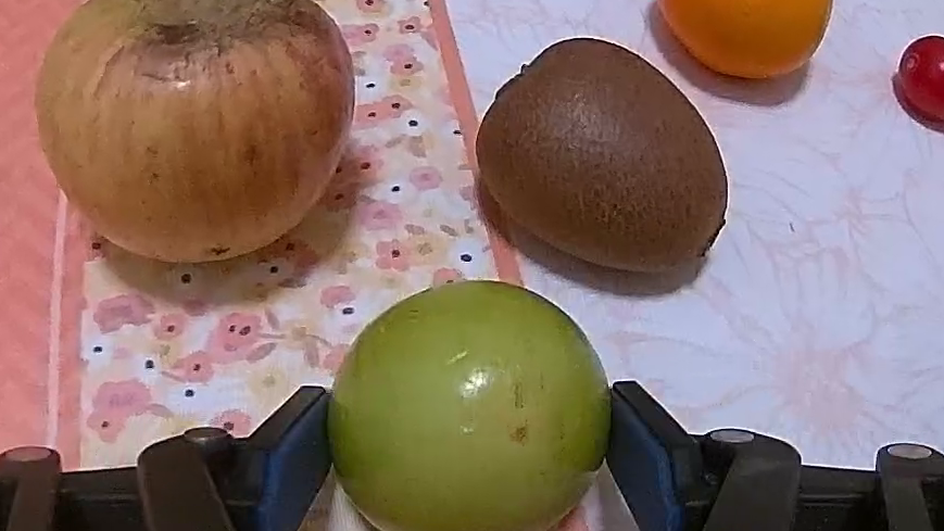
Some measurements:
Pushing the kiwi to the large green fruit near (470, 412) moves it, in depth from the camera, closer
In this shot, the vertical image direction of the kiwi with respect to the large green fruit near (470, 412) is up.
